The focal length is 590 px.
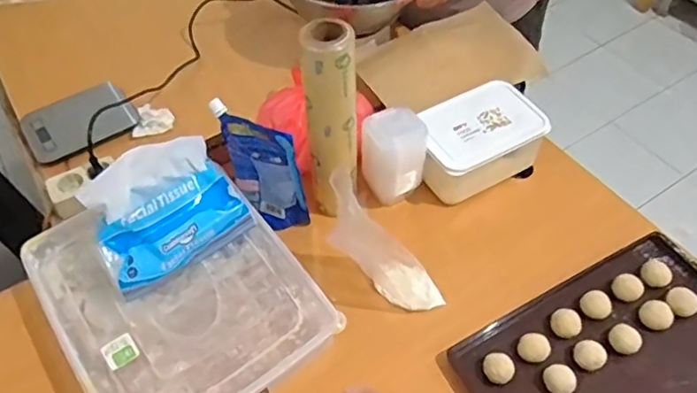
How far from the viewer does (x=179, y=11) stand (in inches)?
48.14

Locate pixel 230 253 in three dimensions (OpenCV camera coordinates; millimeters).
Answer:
(-155, 75, 780)

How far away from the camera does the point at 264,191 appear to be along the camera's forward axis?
852mm

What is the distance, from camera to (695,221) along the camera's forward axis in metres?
1.82

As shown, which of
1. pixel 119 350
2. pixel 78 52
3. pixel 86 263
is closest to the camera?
pixel 119 350

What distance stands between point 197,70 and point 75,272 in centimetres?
48.4

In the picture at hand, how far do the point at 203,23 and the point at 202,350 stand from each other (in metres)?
0.75

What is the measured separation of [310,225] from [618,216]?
1.498 feet

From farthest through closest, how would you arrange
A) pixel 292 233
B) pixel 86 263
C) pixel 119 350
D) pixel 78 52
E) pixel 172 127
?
1. pixel 78 52
2. pixel 172 127
3. pixel 292 233
4. pixel 86 263
5. pixel 119 350

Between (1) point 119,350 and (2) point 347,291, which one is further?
(2) point 347,291

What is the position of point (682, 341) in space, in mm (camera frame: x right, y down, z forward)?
(420, 182, 746)

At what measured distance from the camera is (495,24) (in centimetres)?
102.9

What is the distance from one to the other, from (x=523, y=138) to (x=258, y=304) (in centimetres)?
44.3

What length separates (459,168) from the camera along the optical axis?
831 mm

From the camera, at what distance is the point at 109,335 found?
715 mm

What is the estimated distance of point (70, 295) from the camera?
0.75 meters

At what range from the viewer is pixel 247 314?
2.372ft

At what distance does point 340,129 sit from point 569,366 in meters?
0.41

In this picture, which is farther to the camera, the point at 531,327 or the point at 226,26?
the point at 226,26

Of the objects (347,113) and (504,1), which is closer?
(347,113)

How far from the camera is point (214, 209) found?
0.74 m

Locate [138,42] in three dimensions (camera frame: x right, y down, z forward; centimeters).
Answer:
(-41.4, -30.2, 116.9)

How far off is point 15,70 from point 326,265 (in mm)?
726
